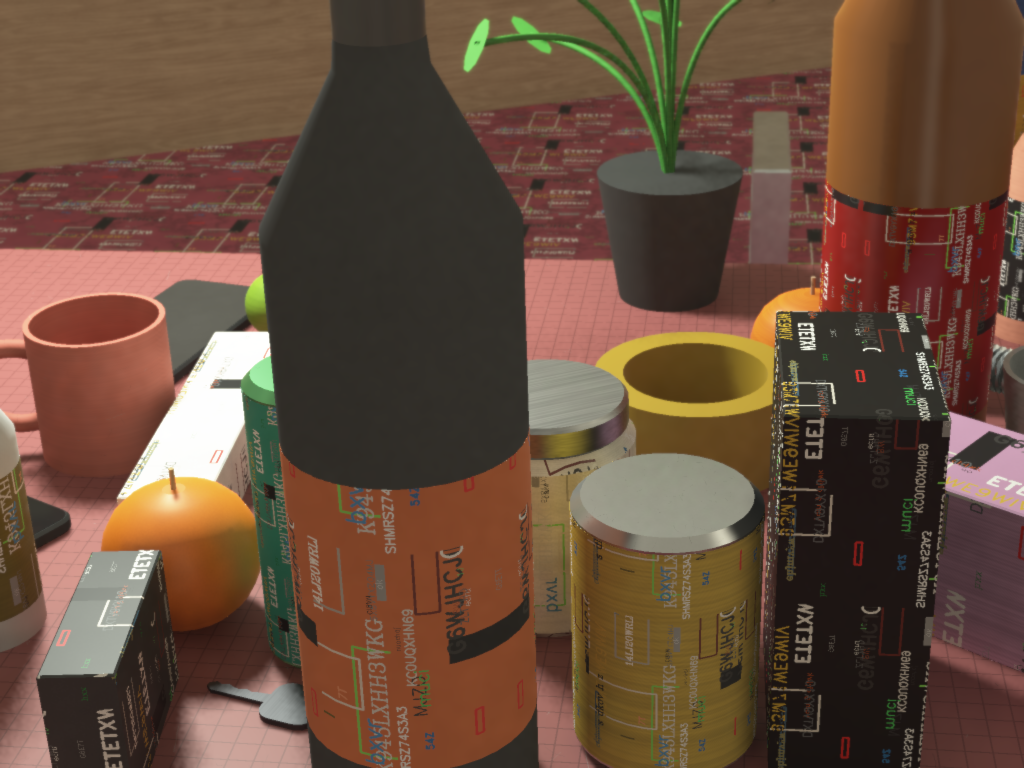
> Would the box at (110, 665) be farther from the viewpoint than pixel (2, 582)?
no
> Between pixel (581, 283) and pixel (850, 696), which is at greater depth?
pixel (581, 283)
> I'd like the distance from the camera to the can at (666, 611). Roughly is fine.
614mm
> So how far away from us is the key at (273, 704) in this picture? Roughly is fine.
701mm
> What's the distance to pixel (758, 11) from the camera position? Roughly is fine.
4205mm
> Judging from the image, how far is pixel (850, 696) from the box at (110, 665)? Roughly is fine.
278mm
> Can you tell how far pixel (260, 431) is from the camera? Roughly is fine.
679mm
